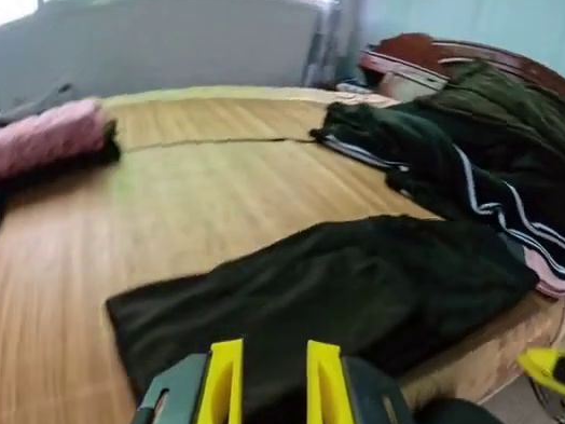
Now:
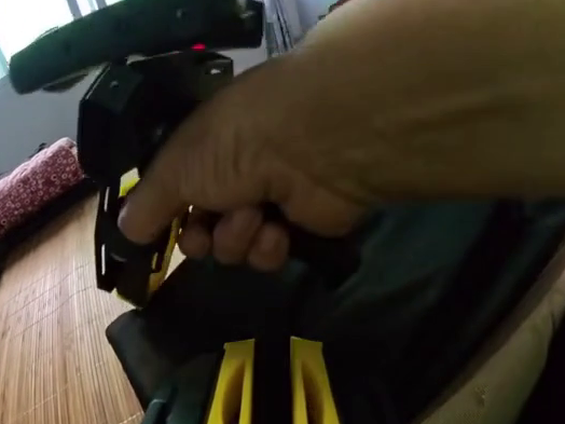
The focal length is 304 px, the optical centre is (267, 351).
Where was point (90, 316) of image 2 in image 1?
[91, 281]
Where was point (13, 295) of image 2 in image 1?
[17, 239]
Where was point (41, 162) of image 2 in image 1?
[66, 121]
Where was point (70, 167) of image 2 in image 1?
[92, 136]
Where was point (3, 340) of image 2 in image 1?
[5, 280]
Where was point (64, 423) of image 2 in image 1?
[61, 371]
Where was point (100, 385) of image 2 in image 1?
[96, 346]
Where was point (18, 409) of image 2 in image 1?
[18, 349]
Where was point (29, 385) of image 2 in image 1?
[30, 332]
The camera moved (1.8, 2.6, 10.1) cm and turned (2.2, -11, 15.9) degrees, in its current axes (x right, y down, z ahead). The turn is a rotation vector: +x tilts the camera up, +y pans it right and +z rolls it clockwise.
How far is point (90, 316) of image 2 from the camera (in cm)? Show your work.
Match in image 1: (91, 281)
Lens distortion: too large to triangulate
Depth ≈ 28.0 cm
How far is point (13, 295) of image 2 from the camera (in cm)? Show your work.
Match in image 1: (17, 239)
Lens distortion: too large to triangulate
Depth ≈ 36.7 cm
